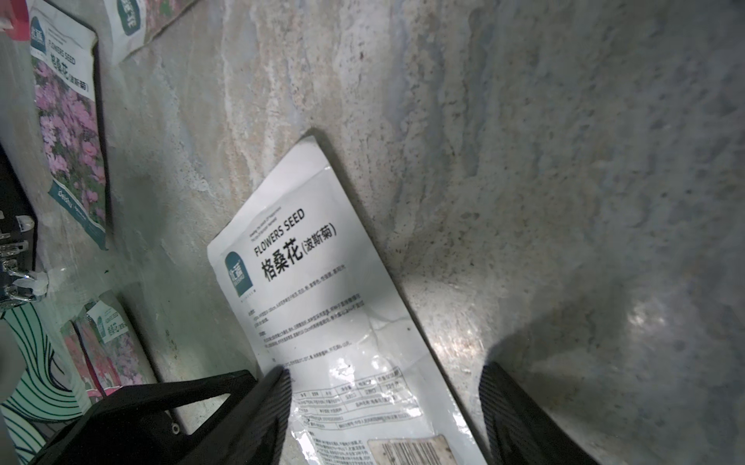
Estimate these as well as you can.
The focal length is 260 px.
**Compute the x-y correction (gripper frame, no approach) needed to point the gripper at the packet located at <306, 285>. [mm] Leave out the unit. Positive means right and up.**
[-36, +9]

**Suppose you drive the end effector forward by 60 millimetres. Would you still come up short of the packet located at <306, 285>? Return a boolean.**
False

